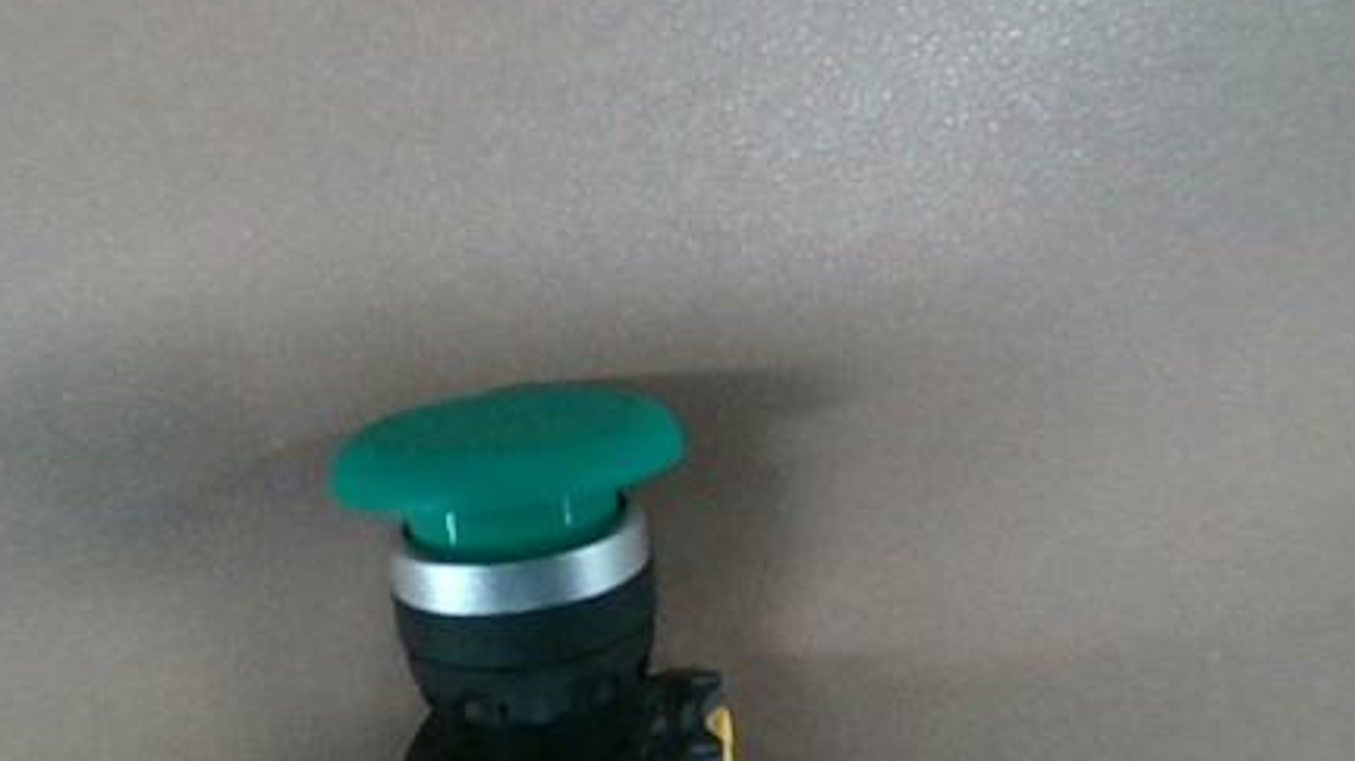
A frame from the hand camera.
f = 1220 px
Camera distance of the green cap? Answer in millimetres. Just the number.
130
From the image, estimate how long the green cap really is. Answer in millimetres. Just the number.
37
